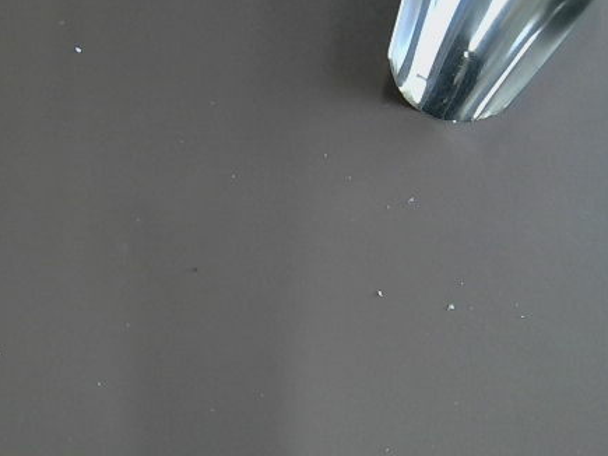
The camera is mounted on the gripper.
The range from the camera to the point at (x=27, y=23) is 15in.
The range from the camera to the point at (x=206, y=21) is 15in.
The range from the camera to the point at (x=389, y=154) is 14in.
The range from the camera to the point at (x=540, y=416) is 14in.
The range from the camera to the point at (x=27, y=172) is 15in.
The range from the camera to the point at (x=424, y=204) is 14in.
